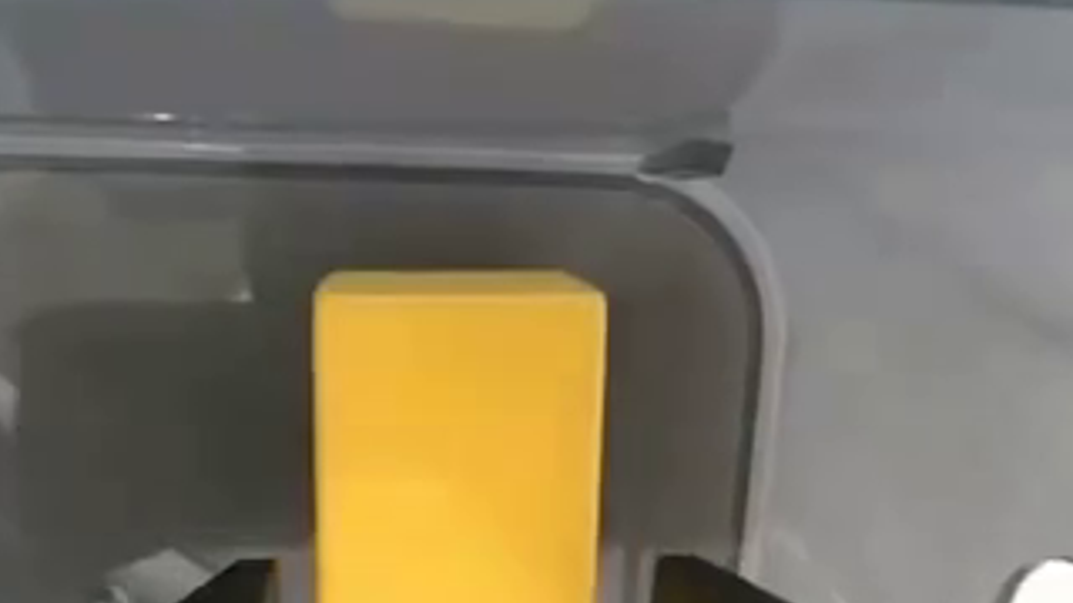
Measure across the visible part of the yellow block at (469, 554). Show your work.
Real span ≈ 2.9 cm
Edges: (316, 554), (598, 554)
Span in pixels = 598 - 316 = 282 px
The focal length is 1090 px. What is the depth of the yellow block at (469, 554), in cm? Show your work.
Depth = focal length × real span / span in pixels = 1090 × 2.9 / 282 = 11.2 cm
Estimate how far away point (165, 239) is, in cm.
13.7
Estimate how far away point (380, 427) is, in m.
0.11
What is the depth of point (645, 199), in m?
0.14
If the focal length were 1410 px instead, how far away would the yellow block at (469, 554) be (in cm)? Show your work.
Depth = focal length × real span / span in pixels = 1410 × 2.9 / 282 = 14.5 cm
